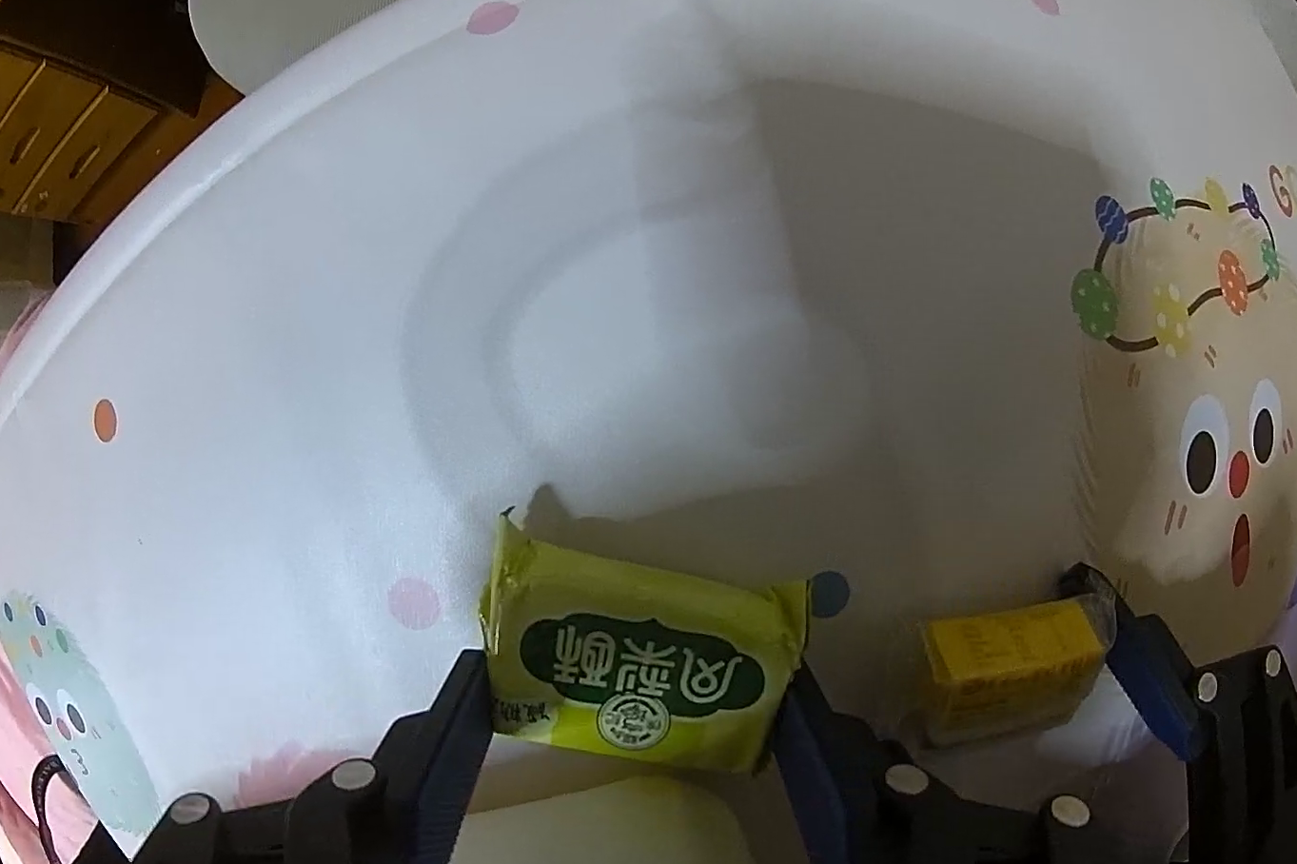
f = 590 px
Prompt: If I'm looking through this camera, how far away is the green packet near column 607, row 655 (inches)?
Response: Approximately 4.2in

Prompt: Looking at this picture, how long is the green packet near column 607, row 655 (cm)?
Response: Approximately 5.9cm

